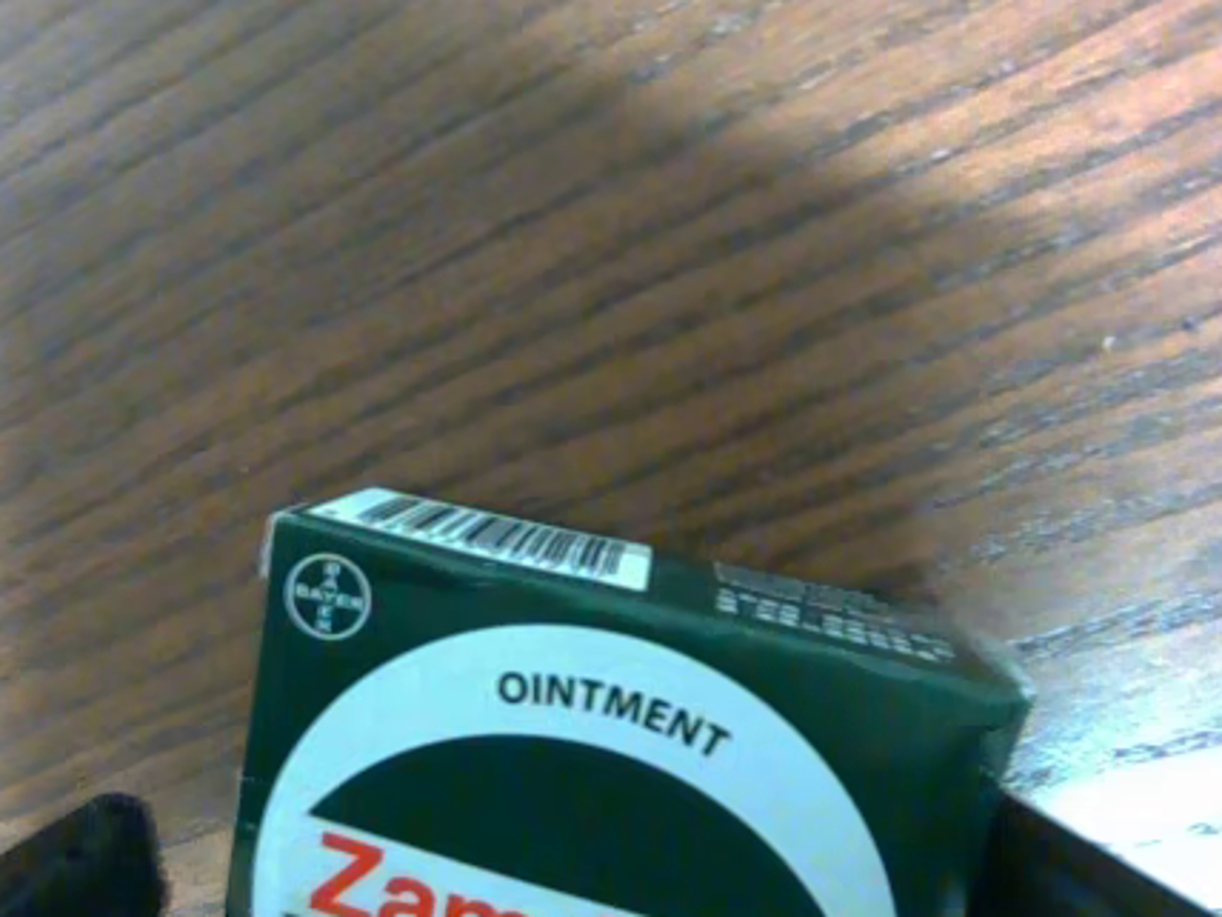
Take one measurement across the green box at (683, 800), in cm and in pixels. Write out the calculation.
Real size ≈ 5.8 cm
Edges: (248, 749), (983, 836)
Size in pixels = √((983 − 248)² + (836 − 749)²) = 740 px
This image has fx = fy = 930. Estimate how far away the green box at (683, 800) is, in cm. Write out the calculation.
Depth = focal length × real size / size in pixels = 930 × 5.8 / 740 = 7.3 cm
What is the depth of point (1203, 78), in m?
0.084
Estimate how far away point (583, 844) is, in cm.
7.2
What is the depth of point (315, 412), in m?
0.104
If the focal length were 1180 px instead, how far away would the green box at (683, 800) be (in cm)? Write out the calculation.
Depth = focal length × real size / size in pixels = 1180 × 5.8 / 740 = 9.2 cm
